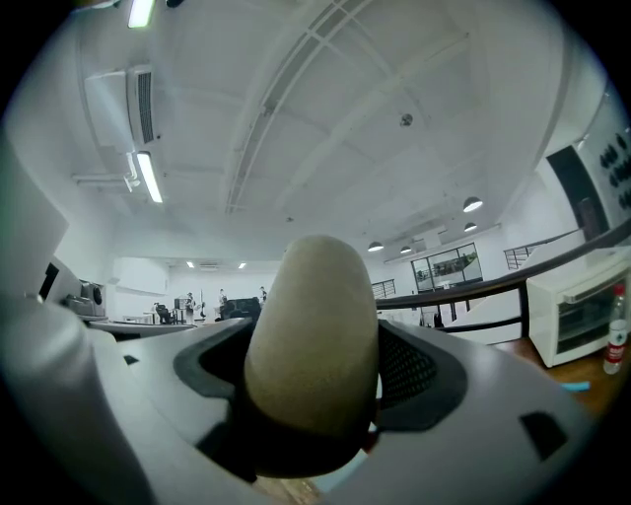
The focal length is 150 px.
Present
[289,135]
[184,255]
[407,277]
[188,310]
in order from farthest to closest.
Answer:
[407,277]
[188,310]
[184,255]
[289,135]

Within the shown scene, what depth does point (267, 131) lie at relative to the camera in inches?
72.01

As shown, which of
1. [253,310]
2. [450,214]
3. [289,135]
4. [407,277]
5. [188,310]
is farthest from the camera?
[407,277]

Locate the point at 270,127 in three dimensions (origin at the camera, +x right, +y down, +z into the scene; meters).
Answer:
(-0.717, -1.924, 1.886)

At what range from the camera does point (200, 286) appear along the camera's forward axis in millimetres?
6121

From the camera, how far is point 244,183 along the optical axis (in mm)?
2792

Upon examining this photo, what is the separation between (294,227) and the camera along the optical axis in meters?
4.590

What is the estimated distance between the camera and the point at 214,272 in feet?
21.688

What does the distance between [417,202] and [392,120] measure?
2990mm

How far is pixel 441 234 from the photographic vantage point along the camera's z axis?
5.319 meters

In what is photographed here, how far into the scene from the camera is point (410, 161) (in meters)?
2.673

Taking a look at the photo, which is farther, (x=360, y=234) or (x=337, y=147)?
(x=360, y=234)

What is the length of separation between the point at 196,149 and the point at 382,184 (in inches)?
157.19

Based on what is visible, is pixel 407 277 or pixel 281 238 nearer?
pixel 281 238

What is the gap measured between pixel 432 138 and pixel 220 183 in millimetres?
4342

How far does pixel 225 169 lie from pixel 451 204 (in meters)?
6.582

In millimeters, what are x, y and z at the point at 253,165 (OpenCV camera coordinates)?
(-1211, -1656, 2529)

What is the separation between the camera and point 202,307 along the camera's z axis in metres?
5.880

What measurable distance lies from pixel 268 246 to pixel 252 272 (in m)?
4.022

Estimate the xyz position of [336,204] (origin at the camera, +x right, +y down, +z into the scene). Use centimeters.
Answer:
(57.0, -131.1, 410.5)

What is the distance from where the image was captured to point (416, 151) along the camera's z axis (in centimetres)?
241.1

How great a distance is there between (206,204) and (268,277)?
532.0cm

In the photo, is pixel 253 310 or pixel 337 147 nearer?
pixel 253 310
